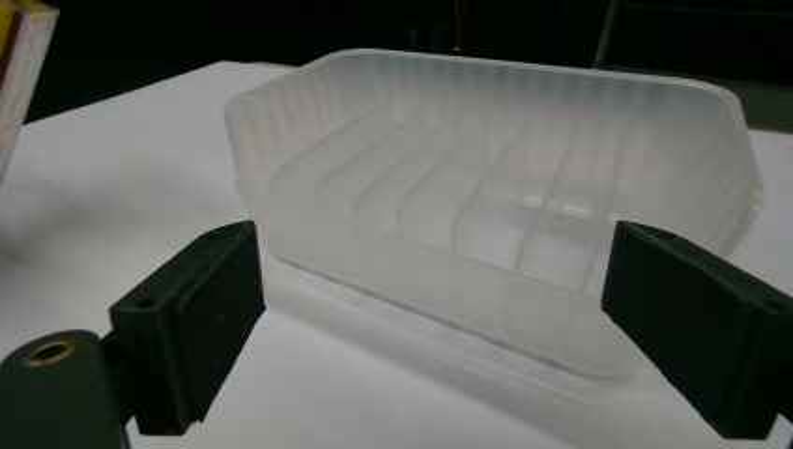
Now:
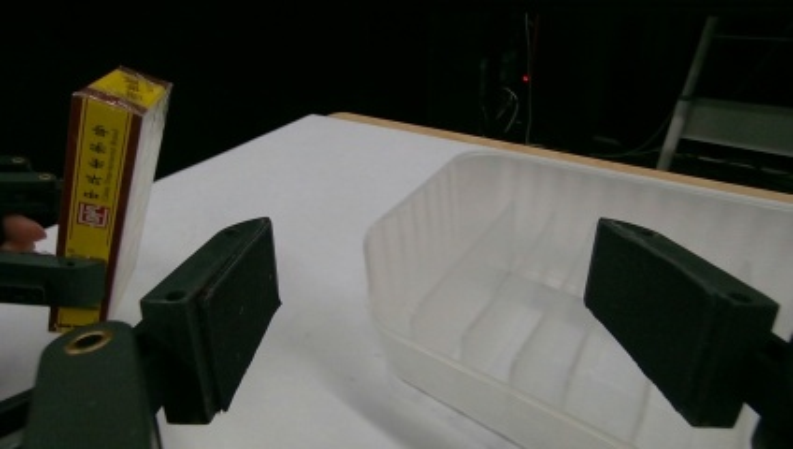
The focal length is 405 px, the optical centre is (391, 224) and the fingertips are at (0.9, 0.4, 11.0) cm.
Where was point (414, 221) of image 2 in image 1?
[284, 104]
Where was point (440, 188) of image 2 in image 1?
[314, 80]
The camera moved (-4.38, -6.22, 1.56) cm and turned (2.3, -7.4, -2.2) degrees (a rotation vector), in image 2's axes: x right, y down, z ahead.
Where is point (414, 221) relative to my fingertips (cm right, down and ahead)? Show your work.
Same point in image 1: (284, 104)
Lens distortion: small
Without the rotation = (284, 104) rotated by (-2.3, 7.4, 2.2) degrees = (343, 121)
Shift in y = 121 - 221 = -100 px
Pixels from centre = 121 - 224 = -103 px
Depth = (focal length × move down - pixels from centre × move ahead) / shift = (405 × (-6.22) - (-103) × 1.56) / (-100) = (-2519.1 - (-160.68)) / (-100) = -2358.42 / (-100) = 23.6 cm
Right of the camera = (x - centre x) × depth / focal length = (414 - 391) × 23.6 / 405 = 1.3 cm
Down from the camera = (y - centre y) × depth / focal length = (221 - 224) × 23.6 / 405 = -0.2 cm
From the fingertips = (right, down, depth) - fingertips = (1.3, -0.2, 23.6) - (0.9, 0.4, 11.0) = (0.4, -0.6, 12.6) cm
Would the fingertips close on that exact spot? no
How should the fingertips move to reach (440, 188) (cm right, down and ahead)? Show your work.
Same point in image 1: (314, 80)
Lens distortion: small
Without the rotation = (314, 80) rotated by (-2.3, 7.4, 2.2) degrees = (373, 98)
Shift in y = 98 - 188 = -90 px
Pixels from centre = 98 - 224 = -126 px
Depth = (focal length × move down - pixels from centre × move ahead) / shift = (405 × (-6.22) - (-126) × 1.56) / (-90) = (-2519.1 - (-196.56)) / (-90) = -2322.54 / (-90) = 25.8 cm
Right of the camera = (x - centre x) × depth / focal length = (440 - 391) × 25.8 / 405 = 3.1 cm
Down from the camera = (y - centre y) × depth / focal length = (188 - 224) × 25.8 / 405 = -2.3 cm
From the fingertips = (right, down, depth) - fingertips = (3.1, -2.3, 25.8) - (0.9, 0.4, 11.0) = (2.2, -2.7, 14.8) cm
Would the fingertips close on that exact spot? no
